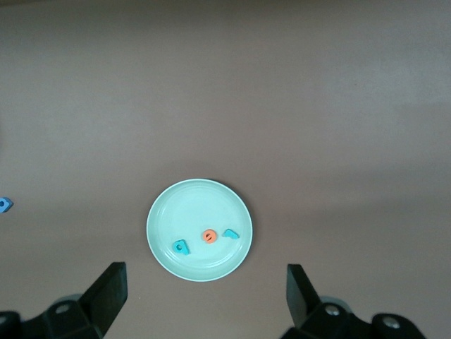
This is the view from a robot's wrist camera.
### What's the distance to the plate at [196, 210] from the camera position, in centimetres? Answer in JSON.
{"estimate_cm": 52.1}

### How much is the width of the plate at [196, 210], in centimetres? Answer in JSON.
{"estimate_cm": 19.6}

